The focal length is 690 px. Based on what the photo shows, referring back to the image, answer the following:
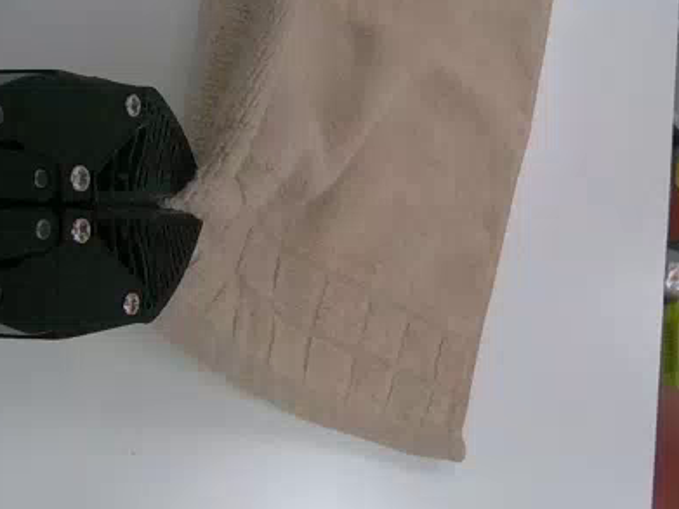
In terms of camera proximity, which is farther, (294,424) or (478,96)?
(478,96)

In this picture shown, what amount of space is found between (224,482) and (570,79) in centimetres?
37.5

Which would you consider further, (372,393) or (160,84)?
(372,393)

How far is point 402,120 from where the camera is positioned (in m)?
0.384

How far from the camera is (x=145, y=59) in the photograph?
0.298 m

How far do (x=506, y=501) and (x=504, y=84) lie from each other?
26.5 cm

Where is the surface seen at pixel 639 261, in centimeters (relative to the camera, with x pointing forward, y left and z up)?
(54.0, -24.7, -0.7)

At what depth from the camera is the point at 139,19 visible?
0.299m

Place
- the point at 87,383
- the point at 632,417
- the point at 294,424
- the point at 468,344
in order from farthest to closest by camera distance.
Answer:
1. the point at 632,417
2. the point at 468,344
3. the point at 294,424
4. the point at 87,383

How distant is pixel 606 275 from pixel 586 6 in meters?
0.219

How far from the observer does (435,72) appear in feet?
1.316

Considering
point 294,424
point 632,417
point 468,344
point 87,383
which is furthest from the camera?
point 632,417

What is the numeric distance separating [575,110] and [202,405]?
35.2 centimetres

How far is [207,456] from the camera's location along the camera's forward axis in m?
0.306

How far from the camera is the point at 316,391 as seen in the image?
340 millimetres

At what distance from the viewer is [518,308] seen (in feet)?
1.442

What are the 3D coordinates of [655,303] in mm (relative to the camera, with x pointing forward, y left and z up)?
(550, -265, -42)

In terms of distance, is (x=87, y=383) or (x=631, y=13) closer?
(x=87, y=383)

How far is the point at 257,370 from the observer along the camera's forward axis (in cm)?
32.1

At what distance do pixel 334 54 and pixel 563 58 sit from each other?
0.224 m

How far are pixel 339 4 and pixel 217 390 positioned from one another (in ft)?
0.679

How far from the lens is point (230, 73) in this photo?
0.317 metres

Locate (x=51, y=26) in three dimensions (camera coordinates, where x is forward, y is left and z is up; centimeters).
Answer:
(27.7, 11.2, 9.0)
